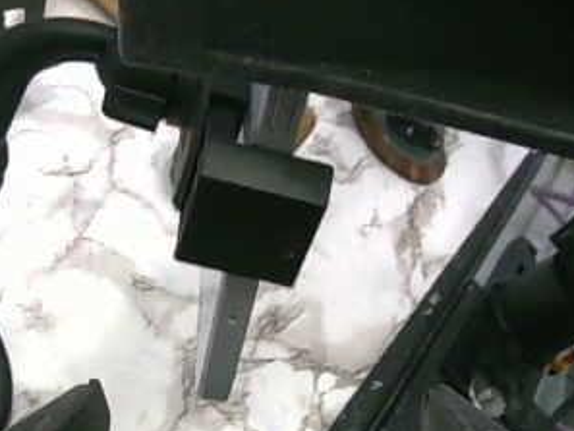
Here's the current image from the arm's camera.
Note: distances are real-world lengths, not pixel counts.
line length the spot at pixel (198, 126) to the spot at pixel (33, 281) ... 23.4cm
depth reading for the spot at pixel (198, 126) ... 14.2cm
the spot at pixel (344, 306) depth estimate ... 46.5cm
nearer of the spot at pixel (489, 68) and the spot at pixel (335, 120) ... The spot at pixel (489, 68)
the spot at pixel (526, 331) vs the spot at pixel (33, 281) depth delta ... 17.5cm
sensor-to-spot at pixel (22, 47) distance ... 16.5cm
